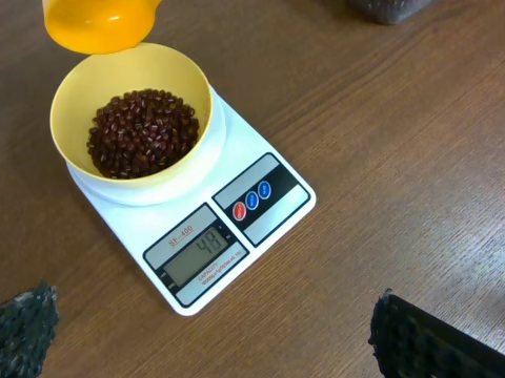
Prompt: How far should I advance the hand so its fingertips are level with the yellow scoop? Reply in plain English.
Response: Approx. 15.8 cm.

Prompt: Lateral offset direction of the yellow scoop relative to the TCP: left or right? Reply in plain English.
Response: From what I can see, left.

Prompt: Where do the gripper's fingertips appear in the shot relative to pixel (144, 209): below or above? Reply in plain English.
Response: The gripper's fingertips appear below pixel (144, 209) in the shot.

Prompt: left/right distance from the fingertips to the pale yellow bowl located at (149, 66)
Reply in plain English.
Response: Looks like 5.8 cm to the left.

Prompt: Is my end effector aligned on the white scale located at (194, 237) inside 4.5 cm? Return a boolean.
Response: False

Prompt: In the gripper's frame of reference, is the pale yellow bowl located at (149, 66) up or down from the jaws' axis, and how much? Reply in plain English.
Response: It's 3.9 cm up.

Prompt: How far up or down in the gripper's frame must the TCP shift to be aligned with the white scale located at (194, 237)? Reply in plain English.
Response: Move the gripper 8.6 cm down.

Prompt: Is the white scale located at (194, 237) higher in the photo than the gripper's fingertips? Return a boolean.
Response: True.

